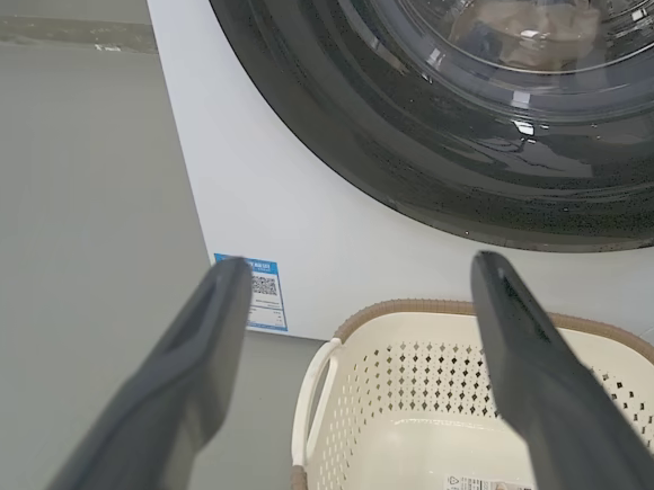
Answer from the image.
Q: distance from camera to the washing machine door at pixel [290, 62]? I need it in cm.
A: About 35.2 cm.
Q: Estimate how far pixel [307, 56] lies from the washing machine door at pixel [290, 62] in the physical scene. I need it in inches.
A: About 0.5 in.
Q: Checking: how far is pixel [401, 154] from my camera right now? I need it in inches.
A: About 14.9 in.
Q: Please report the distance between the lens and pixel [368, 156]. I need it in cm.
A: About 38.4 cm.
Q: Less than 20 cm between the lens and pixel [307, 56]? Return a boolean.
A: False
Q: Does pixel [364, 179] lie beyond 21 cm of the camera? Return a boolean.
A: True
